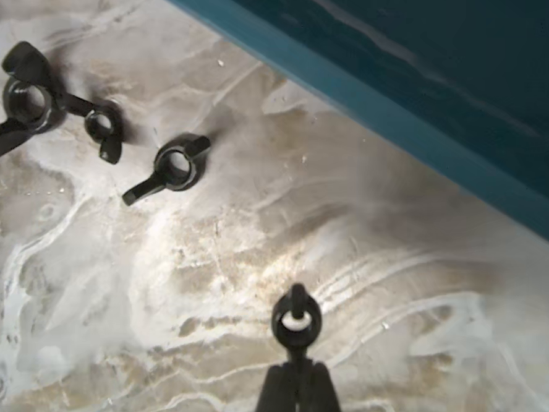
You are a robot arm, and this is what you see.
Q1. What depth would a depth sensor at the camera report for the surface at (69, 172)?
A1. 155 millimetres

Q2. is the surface at (163, 337) nearer to camera compared to the surface at (323, 221)
(Y/N)
A2. N

Q3. Distance from the surface at (541, 396) to the surface at (543, 271)?
A3. 42 millimetres

Q4. Compute the norm of the vector from the surface at (547, 133) to the surface at (323, 221).
A4. 73 millimetres

Q5. I need to know: is the surface at (547, 133) nearer the camera than the surface at (132, 104) is? (Y/N)
A5. Y

Q6. Tell me how far into the scene the surface at (541, 396) sits, measured from the camera.
A6. 146 millimetres

